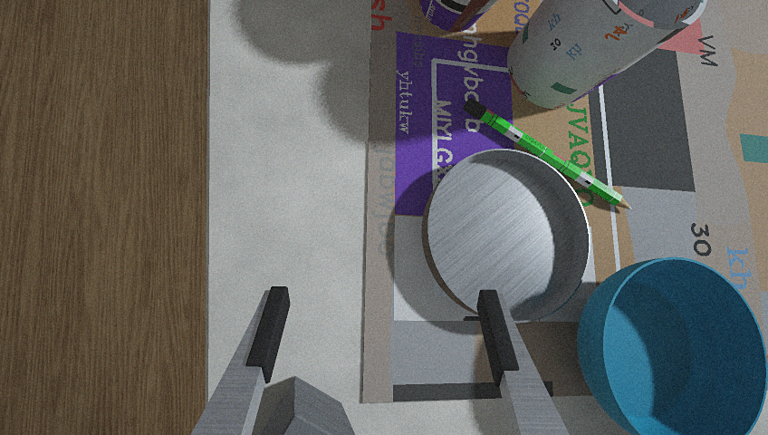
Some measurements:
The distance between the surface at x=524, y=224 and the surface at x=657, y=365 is 4.9 in.
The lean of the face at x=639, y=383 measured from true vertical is 90 degrees.
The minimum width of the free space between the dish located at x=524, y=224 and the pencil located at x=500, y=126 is 0.4 in.
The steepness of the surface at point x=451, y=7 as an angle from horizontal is 81 degrees.
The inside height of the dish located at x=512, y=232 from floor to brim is 0.5 in.
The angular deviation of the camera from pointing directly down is 16 degrees.
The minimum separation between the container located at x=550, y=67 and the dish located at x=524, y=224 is 1.8 in.
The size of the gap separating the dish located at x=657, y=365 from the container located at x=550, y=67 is 4.5 in.
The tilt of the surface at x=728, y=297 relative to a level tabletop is 87 degrees.
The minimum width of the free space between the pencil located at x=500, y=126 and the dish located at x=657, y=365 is 1.7 in.
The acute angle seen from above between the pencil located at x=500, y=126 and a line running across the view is 30 degrees.
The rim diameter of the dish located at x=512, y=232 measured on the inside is 4.2 in.
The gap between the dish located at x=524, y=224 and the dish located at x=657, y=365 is 0.3 in.
